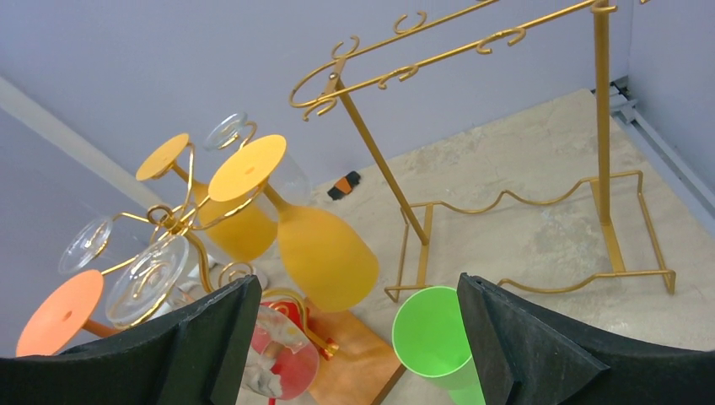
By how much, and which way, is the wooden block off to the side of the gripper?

left 0.5cm

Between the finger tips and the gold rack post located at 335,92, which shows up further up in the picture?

the gold rack post located at 335,92

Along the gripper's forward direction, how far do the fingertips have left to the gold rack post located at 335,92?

22.0cm

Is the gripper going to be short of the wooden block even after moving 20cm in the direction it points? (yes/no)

no

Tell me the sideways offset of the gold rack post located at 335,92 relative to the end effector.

left 2.3cm

